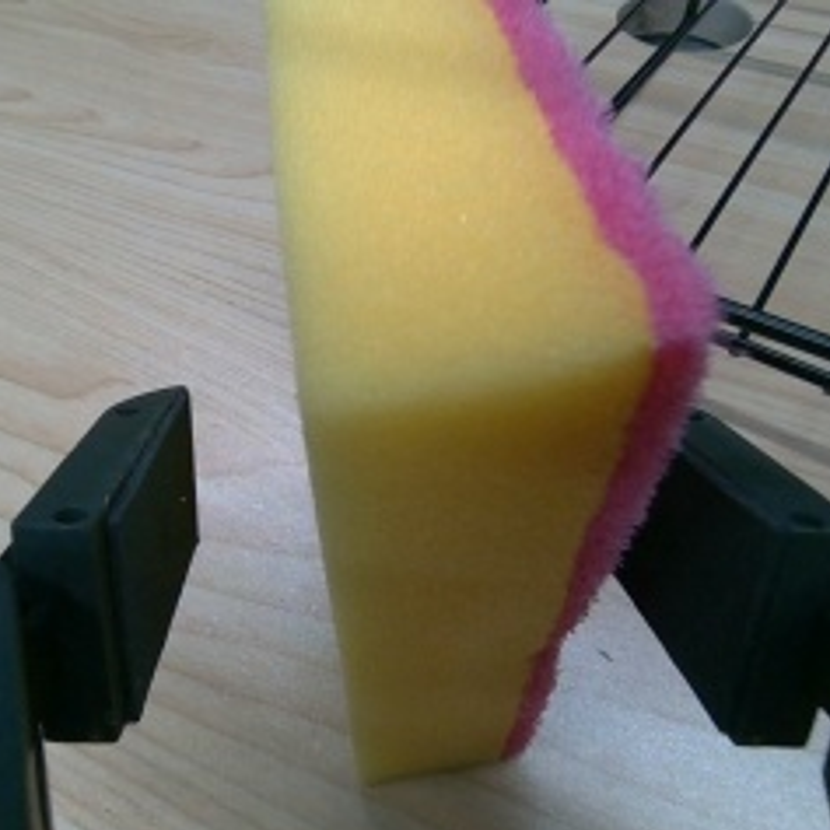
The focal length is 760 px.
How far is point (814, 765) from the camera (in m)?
0.131
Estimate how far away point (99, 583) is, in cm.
7.1
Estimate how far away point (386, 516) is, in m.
0.063
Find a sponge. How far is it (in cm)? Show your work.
Pixel: (502, 302)
Edges: (298, 393), (706, 352)
Size in the image = √((706 - 298)² + (393 - 352)²) = 410 px
True size ≈ 2.8 cm
Distance from the camera = focal length · true size / size in the image = 760 · 2.8 / 410 = 5.2 cm
